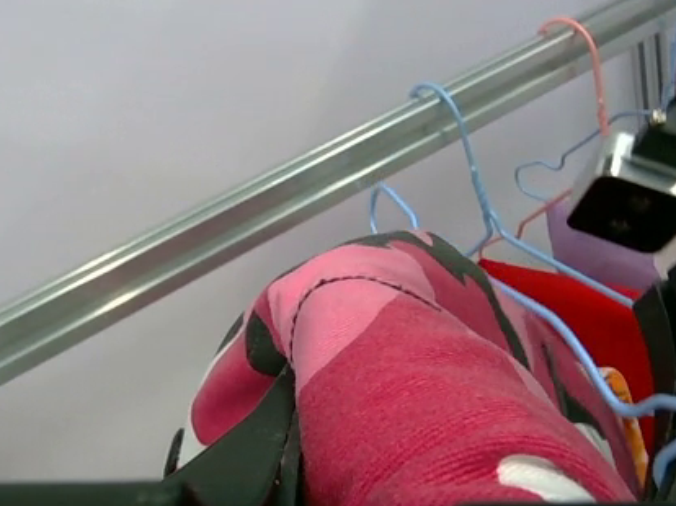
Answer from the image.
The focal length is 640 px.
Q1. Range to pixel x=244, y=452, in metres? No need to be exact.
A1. It's roughly 0.09 metres from the lens.

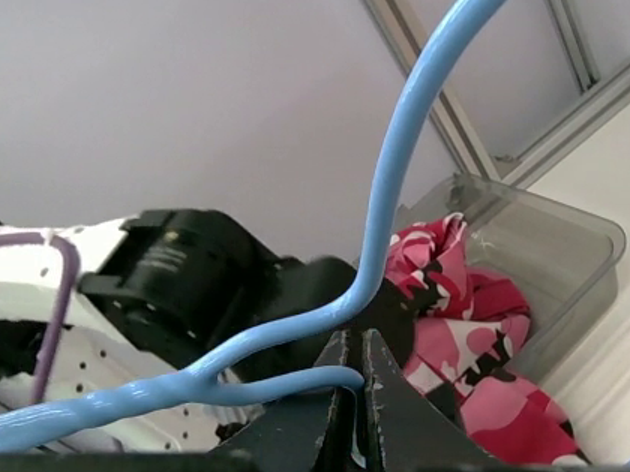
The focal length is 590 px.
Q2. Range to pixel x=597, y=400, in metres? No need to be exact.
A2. It's roughly 0.55 metres from the lens.

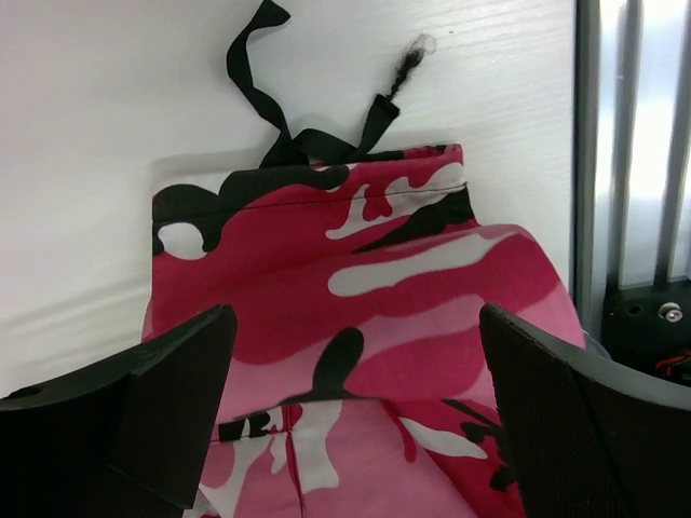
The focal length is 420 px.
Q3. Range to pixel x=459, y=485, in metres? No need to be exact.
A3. It's roughly 0.28 metres from the lens.

